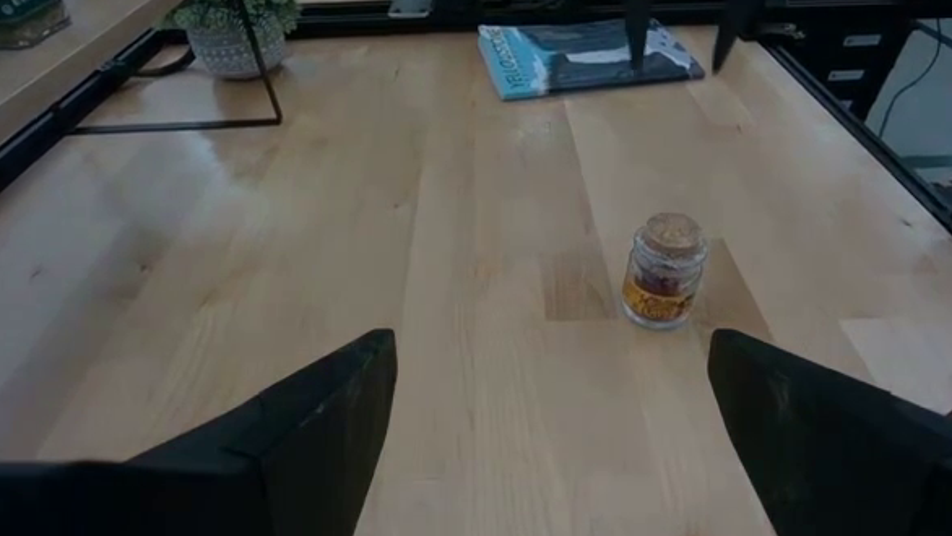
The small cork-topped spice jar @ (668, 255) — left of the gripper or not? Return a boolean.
false
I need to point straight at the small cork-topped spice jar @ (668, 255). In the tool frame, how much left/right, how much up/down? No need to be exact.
right 72 mm, down 33 mm
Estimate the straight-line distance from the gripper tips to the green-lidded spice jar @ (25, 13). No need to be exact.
314 mm
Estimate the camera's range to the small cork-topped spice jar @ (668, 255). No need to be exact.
272 mm
